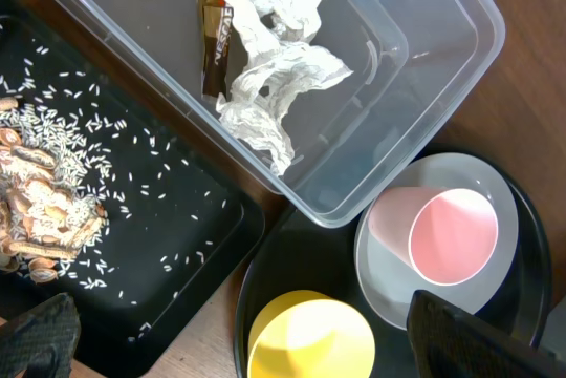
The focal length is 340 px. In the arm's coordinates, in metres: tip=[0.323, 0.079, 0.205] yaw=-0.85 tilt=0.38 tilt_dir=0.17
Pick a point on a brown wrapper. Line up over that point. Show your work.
Brown wrapper: pixel (214, 29)
Where the gripper would land: (196, 196)
Offset right in the picture ≈ 0.012 m
Offset up in the picture ≈ 0.130 m
Picture right, in the arm's axes = (cos(yaw), sin(yaw)) = (cos(-0.85), sin(-0.85)) = (0.660, -0.751)
Picture up, in the arm's axes = (-sin(yaw), cos(yaw)) = (0.751, 0.660)
Move = offset right · picture right + offset up · picture up = 0.012 · (0.660, -0.751) + 0.130 · (0.751, 0.660) = (0.106, 0.077) m
Goal = tip + move = (0.323, 0.079) + (0.106, 0.077) = (0.429, 0.156) m
Length of the move = √(0.106² + 0.077²) = 0.131 m
Lined up to begin with (within 0.02 m)? 0.131 ≥ 0.02, so no
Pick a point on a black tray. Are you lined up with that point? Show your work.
Black tray: pixel (304, 258)
Where the gripper would land: (196, 196)
Offset right in the picture ≈ 0.105 m
Offset up in the picture ≈ -0.064 m
Picture right, in the arm's axes = (cos(yaw), sin(yaw)) = (cos(-0.85), sin(-0.85)) = (0.660, -0.751)
Picture up, in the arm's axes = (-sin(yaw), cos(yaw)) = (0.751, 0.660)
Move = offset right · picture right + offset up · picture up = 0.105 · (0.660, -0.751) + (-0.064) · (0.751, 0.660) = (0.021, -0.121) m
Goal = tip + move = (0.323, 0.079) + (0.021, -0.121) = (0.344, -0.042) m
Length of the move = √(0.021² + (-0.121)²) = 0.123 m
Lined up (within 0.02 m)? 0.123 ≥ 0.02, so no
